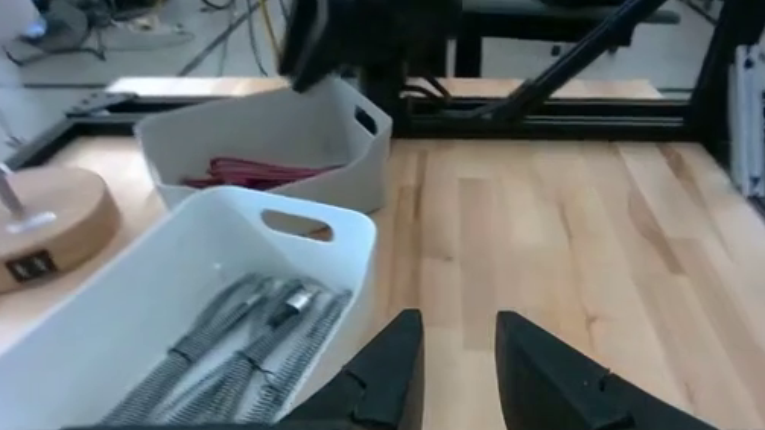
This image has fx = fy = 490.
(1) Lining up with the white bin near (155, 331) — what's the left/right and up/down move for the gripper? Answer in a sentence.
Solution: The alignment correction needed for the white bin near (155, 331) in the gripper's frame is 18.1cm left and 10.6cm down.
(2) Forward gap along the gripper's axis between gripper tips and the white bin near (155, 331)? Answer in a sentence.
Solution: The remaining forward travel before the fingers are even with the white bin near (155, 331) is 18.2cm.
